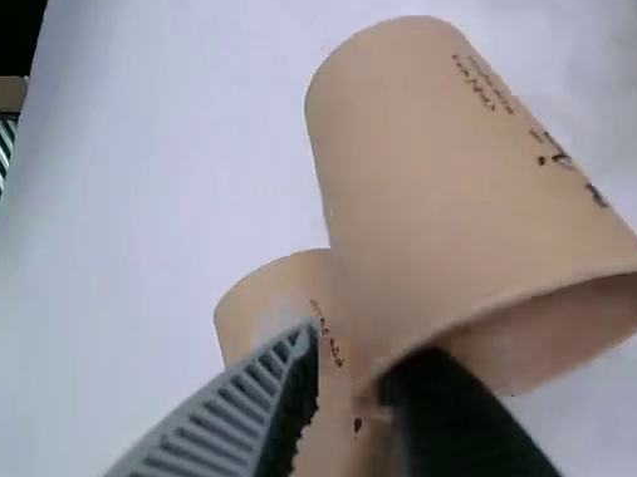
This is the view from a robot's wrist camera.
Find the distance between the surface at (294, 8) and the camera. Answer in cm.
About 22.4 cm.
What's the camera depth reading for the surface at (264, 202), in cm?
About 24.5 cm.
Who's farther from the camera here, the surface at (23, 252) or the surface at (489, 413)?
The surface at (23, 252).
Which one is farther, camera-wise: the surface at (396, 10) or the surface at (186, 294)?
The surface at (186, 294).
